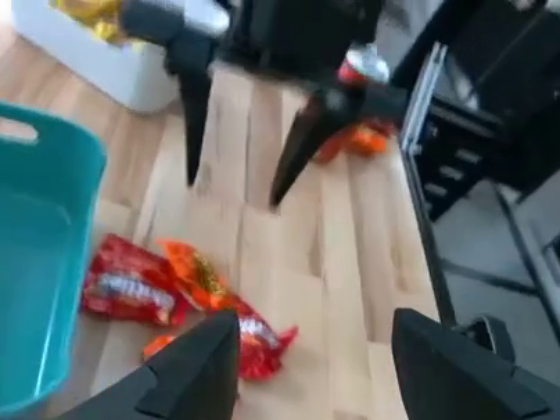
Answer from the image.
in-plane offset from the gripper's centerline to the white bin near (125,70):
0.156 m to the left; 0.074 m up.
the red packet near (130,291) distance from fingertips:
0.251 m.
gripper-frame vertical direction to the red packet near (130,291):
Down.
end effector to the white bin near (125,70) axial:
0.356 m.
